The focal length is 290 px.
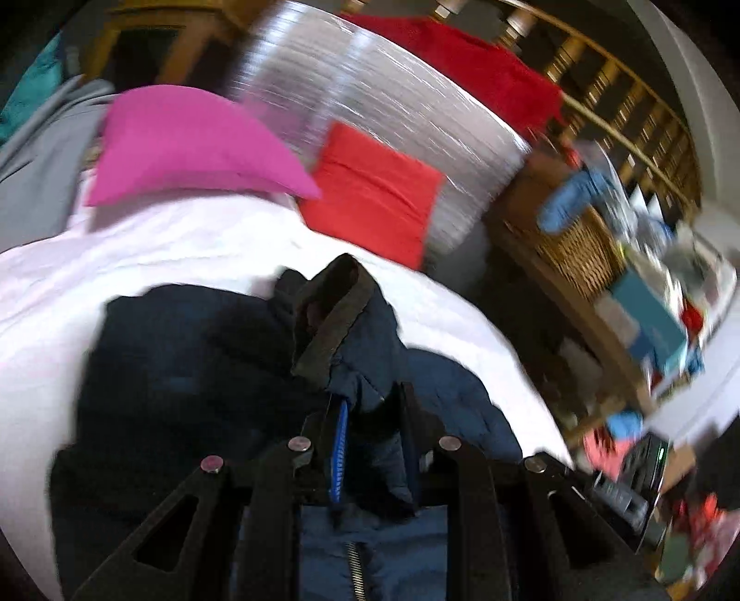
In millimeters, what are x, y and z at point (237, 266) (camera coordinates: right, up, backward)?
(-191, 70, -370)

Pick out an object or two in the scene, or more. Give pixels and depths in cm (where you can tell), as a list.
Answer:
- magenta pillow [185, 148]: 26.9 cm
- red cushion [370, 190]: 73.1 cm
- silver foil panel [370, 93]: 66.2 cm
- wicker basket [578, 245]: 60.2 cm
- jacket [361, 352]

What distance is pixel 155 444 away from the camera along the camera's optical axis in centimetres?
14.5

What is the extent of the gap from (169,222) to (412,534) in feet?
1.60

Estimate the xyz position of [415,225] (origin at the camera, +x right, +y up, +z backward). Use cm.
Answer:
(13.2, 26.4, -80.4)

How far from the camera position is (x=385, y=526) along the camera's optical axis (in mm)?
170

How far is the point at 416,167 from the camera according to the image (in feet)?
2.62

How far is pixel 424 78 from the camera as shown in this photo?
2.078 feet

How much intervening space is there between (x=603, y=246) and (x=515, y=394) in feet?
1.63

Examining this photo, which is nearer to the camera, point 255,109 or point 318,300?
point 318,300

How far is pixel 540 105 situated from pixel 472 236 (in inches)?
24.50

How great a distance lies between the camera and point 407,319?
1.722 feet

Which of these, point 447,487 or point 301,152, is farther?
point 301,152

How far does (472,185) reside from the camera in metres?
0.88

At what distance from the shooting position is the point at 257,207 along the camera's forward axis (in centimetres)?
43.5

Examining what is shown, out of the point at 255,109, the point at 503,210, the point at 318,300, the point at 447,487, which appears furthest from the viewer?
the point at 503,210

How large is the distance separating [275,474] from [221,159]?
0.41 metres

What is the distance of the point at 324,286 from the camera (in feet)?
0.46
